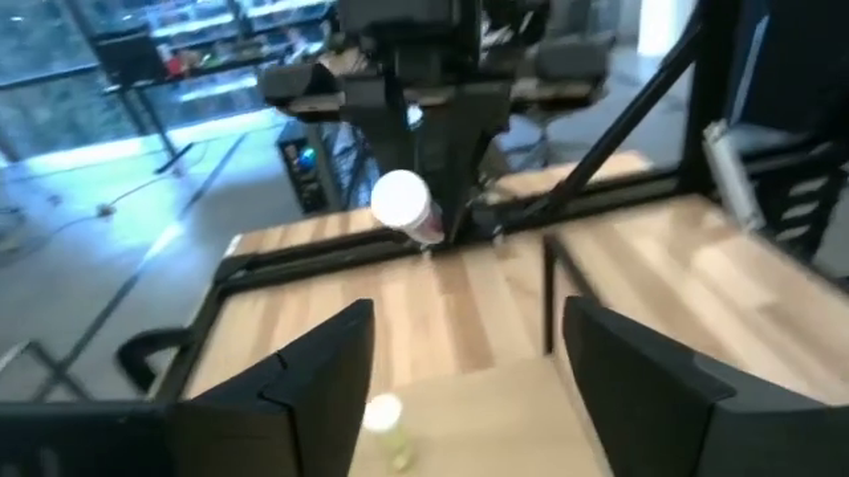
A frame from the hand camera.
the white cap seen at (399, 192) alignment move from the tool axis:
Left: 2.2 cm, then up: 1.4 cm
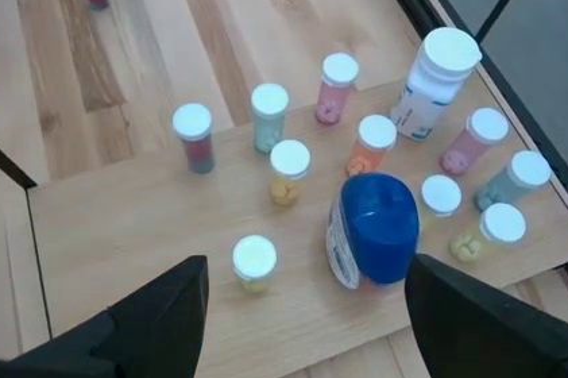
the wide white cap seen at (192, 116) alignment move from the tool axis:
Left: 6.3 cm, then up: 0.2 cm
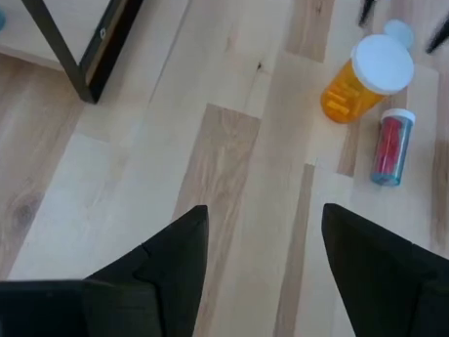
the white cap seen at (380, 55) alignment move from the tool axis:
Right: 9.1 cm, then up: 5.2 cm
